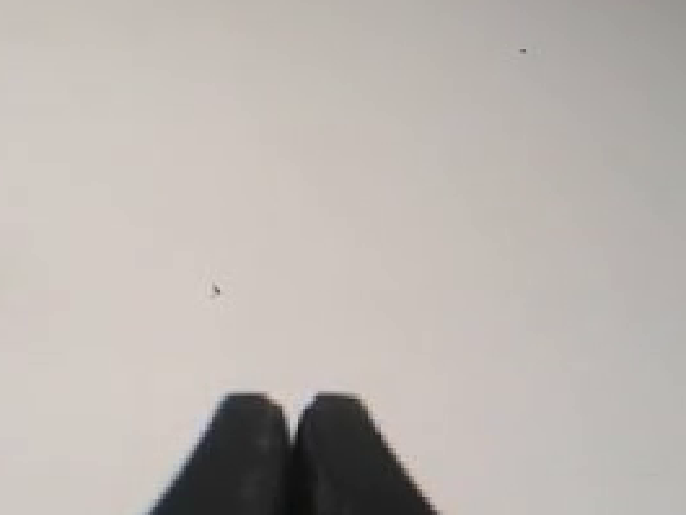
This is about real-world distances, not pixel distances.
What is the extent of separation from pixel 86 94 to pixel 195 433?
21.0 centimetres

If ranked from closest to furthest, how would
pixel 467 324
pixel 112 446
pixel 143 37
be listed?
pixel 112 446, pixel 467 324, pixel 143 37

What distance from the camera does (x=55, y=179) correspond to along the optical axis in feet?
1.55

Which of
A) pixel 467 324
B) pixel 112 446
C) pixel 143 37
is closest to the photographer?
pixel 112 446

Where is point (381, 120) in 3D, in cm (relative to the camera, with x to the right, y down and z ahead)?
(1.6, -5.6, 51.4)

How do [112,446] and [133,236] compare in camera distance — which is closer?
[112,446]

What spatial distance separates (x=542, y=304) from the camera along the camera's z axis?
16.52 inches

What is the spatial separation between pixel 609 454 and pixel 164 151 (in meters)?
0.21

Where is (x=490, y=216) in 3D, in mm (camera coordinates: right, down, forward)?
(53, -15, 460)

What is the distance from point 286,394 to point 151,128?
166 millimetres

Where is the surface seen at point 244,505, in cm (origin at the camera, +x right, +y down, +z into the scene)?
(-0.7, 1.8, 9.3)

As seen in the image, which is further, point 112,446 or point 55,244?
point 55,244

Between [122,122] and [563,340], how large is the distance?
20.4 cm

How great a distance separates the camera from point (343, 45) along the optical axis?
567 millimetres

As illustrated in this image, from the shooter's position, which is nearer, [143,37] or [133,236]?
[133,236]

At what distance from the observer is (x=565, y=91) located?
53.6 centimetres

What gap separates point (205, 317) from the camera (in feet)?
1.34

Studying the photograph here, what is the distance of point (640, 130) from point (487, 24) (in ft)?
0.35

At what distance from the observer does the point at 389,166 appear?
0.49m

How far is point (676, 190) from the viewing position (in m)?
0.48

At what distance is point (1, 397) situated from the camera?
0.38 meters

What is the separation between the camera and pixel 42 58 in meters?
0.55

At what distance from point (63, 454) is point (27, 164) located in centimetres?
15.9
